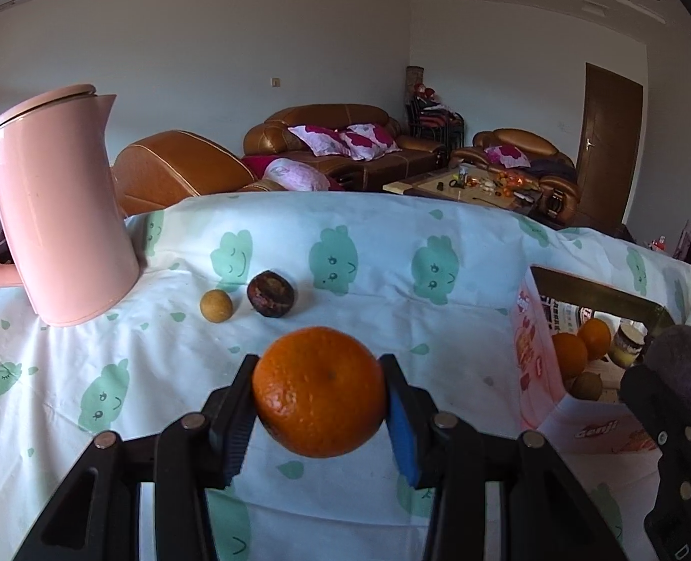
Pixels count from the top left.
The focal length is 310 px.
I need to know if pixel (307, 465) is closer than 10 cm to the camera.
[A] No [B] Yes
[A]
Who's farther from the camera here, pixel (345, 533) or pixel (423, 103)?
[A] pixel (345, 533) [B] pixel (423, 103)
[B]
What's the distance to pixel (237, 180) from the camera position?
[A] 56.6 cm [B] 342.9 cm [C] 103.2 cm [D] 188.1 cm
[C]
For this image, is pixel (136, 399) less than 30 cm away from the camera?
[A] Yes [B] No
[A]
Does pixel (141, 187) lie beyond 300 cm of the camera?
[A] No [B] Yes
[A]
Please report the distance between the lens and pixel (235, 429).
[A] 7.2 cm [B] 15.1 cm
[A]
